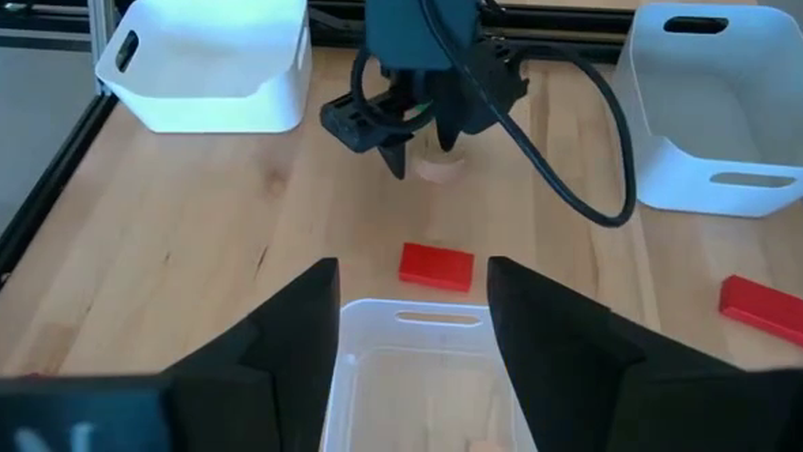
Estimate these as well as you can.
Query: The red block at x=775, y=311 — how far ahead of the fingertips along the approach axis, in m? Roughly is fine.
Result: 0.19
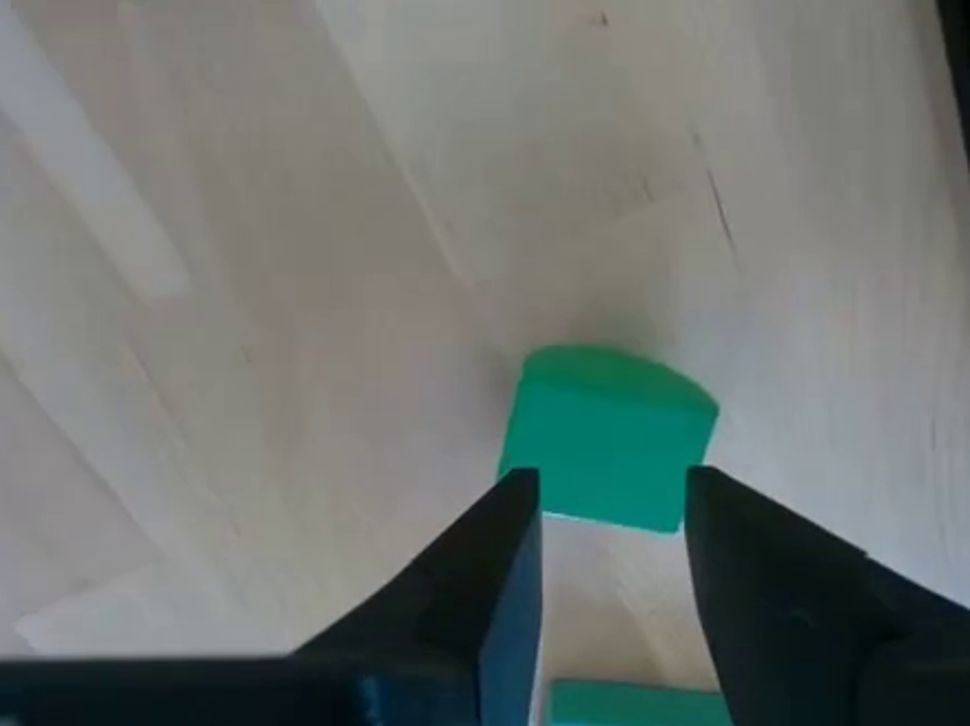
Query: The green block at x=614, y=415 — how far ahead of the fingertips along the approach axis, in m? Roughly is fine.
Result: 0.03
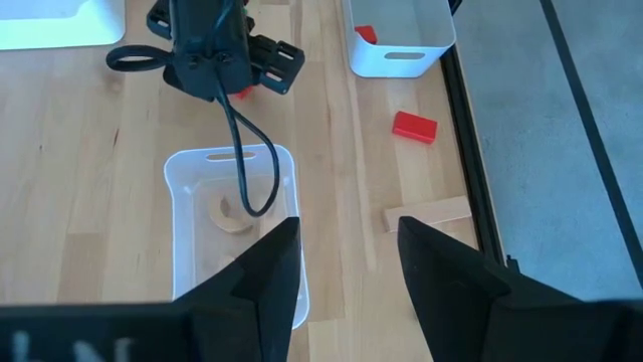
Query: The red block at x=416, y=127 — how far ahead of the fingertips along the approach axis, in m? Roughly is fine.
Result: 0.38
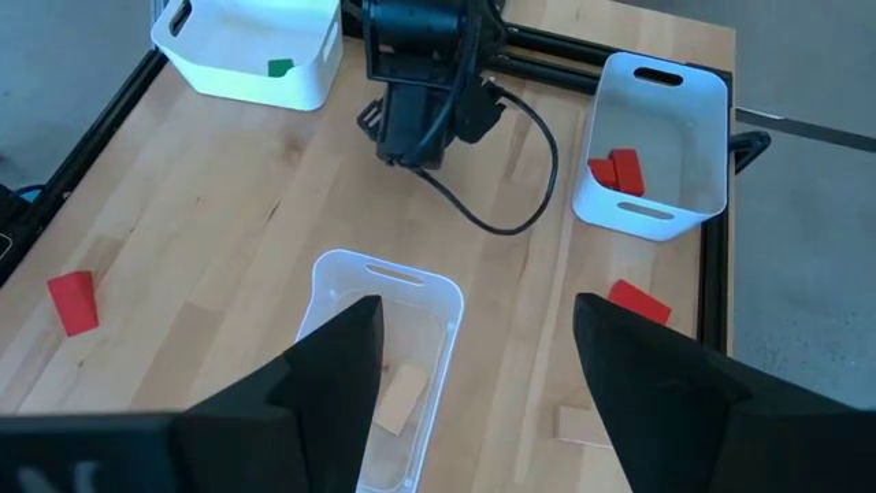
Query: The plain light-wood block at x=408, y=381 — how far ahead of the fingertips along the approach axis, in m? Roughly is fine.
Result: 0.25
